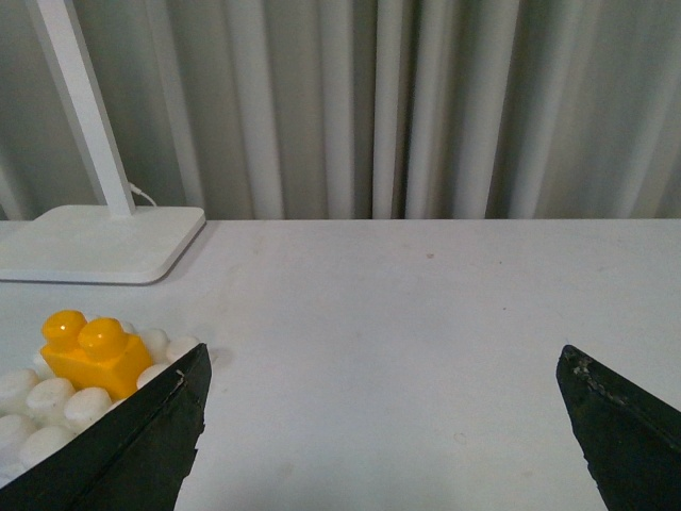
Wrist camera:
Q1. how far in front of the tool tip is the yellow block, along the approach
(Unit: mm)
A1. 117 mm

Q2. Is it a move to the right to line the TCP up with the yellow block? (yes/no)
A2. no

